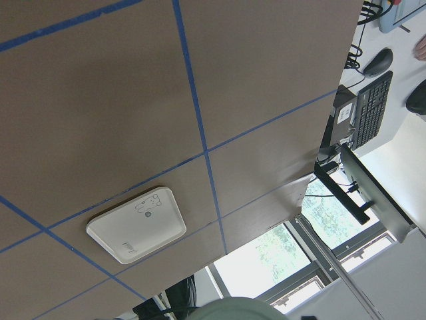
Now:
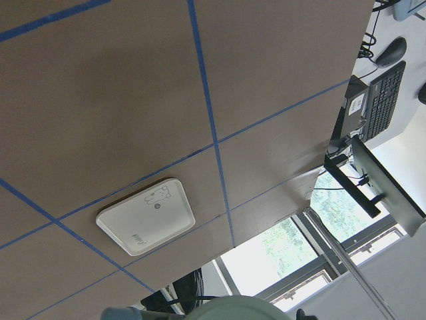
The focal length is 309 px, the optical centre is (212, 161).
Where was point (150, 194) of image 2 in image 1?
[141, 202]
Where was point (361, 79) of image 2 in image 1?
[349, 88]
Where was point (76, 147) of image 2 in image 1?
[66, 156]
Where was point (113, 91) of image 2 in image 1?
[103, 101]
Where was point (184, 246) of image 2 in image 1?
[175, 253]
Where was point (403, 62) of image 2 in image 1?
[390, 72]
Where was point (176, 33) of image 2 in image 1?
[165, 46]
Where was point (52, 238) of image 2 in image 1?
[41, 247]
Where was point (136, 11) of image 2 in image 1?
[124, 25]
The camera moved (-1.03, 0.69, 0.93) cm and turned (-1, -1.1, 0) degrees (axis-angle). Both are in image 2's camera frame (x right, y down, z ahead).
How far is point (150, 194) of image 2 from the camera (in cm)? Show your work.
Match in image 1: (141, 202)
Lens distortion: small
With the camera's turn undone = (141, 202) rotated by (1, 1.1, 0) degrees = (147, 196)
Parallax in x = 147 - 150 = -3 px, too small to triangulate
Estimated depth ≈ 76.7 cm
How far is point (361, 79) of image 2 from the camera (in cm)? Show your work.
Match in image 1: (349, 88)
Lens distortion: small
With the camera's turn undone = (349, 88) rotated by (1, 1.1, 0) degrees = (357, 82)
Parallax in x = 357 - 361 = -4 px, too small to triangulate
Estimated depth ≈ 104.0 cm
